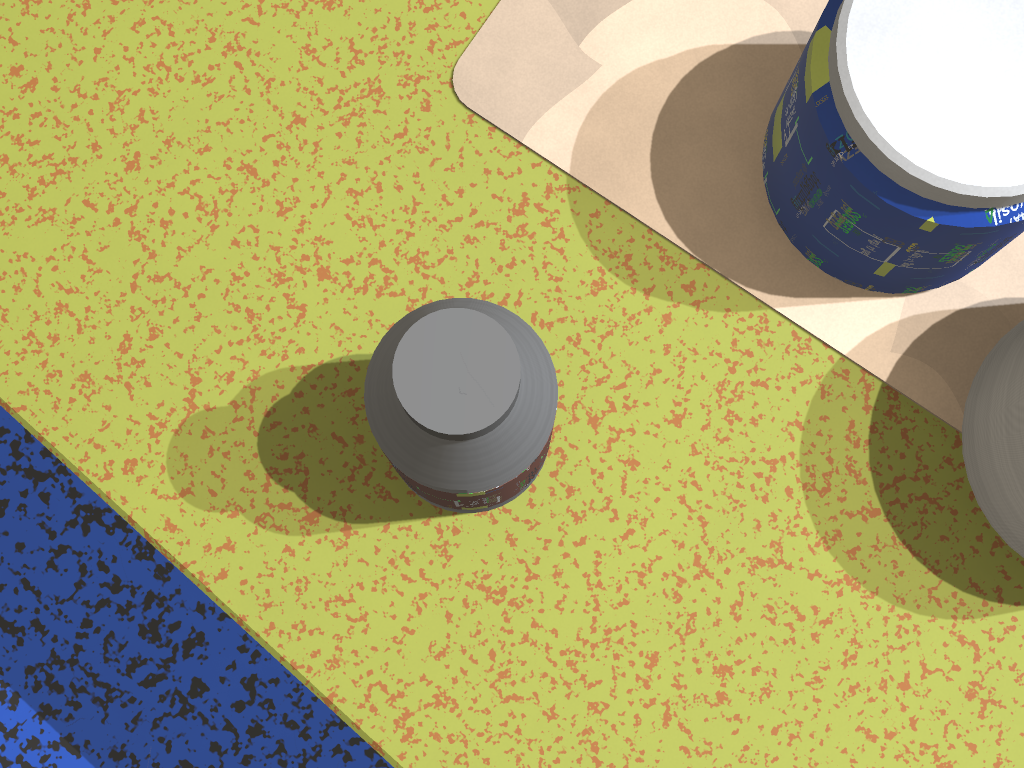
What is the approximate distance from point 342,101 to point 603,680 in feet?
0.64

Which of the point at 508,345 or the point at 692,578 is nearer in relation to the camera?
the point at 508,345

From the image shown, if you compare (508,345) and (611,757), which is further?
(611,757)

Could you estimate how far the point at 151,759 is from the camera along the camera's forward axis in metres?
1.10

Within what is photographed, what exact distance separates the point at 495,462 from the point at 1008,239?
156 millimetres

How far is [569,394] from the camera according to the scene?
0.53m

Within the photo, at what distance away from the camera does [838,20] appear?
1.400 feet

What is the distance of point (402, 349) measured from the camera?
0.40m

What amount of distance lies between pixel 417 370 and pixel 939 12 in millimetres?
156

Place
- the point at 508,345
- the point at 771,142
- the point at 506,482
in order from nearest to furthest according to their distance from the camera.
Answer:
the point at 508,345 < the point at 506,482 < the point at 771,142

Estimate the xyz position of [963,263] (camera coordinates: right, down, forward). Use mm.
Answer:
(127, -34, 487)

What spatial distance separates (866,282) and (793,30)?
0.09 meters

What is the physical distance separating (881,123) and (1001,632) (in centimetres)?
17.7

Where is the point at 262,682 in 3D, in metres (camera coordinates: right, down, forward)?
(-0.160, 0.192, 1.110)

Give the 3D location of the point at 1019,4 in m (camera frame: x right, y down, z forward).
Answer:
(0.125, -0.093, 0.425)

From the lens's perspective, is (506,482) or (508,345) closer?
(508,345)

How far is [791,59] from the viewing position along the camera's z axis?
0.54 meters

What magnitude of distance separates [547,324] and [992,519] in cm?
14.5

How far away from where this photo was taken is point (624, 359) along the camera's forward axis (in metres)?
0.53

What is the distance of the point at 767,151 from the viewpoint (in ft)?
1.70

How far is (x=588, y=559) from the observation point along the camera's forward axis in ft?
1.70

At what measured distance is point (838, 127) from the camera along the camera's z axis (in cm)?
43.8

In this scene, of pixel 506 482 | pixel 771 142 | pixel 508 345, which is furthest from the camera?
pixel 771 142
